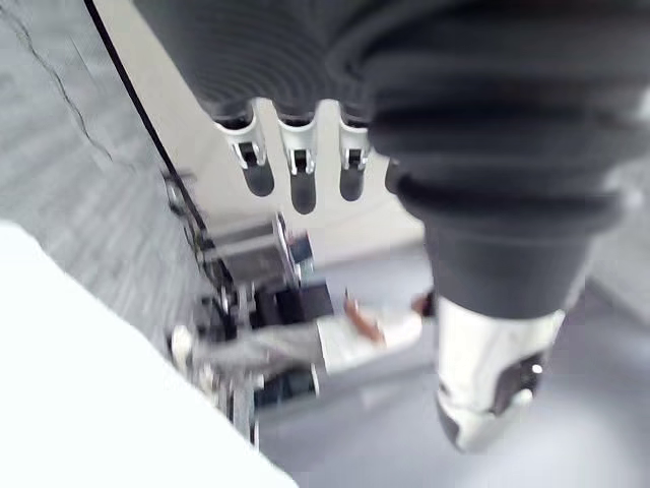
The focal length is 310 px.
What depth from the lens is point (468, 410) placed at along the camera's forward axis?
0.09 meters

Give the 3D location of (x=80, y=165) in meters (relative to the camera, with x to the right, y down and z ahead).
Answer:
(-0.872, -0.306, 1.059)

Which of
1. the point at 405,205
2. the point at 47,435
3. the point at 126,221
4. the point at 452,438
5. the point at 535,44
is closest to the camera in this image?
the point at 535,44

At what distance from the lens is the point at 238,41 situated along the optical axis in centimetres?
6.2

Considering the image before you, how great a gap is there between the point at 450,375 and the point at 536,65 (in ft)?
0.23

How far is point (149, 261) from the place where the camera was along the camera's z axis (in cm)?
138.9

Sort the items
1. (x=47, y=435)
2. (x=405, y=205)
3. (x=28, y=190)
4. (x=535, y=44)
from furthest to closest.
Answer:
(x=28, y=190) > (x=47, y=435) > (x=405, y=205) > (x=535, y=44)

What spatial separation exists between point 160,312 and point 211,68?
5.085 feet

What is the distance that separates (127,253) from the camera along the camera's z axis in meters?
1.22

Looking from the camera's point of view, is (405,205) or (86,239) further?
(86,239)

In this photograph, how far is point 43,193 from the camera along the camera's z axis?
88.1 cm

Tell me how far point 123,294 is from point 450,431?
131.2cm

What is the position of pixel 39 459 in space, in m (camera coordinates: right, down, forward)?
(-0.162, 0.113, 0.166)

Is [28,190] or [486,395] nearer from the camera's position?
[486,395]

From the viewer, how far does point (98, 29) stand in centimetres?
136.9

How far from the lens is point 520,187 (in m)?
0.06

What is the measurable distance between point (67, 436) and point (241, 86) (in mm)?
234

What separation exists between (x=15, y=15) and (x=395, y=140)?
1.45 meters

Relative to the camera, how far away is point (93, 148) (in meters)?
1.15

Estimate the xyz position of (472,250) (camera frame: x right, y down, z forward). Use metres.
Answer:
(0.030, -0.001, 0.065)

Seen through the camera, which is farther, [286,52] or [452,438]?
[452,438]

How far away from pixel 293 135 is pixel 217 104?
0.05m

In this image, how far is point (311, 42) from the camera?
0.06 metres
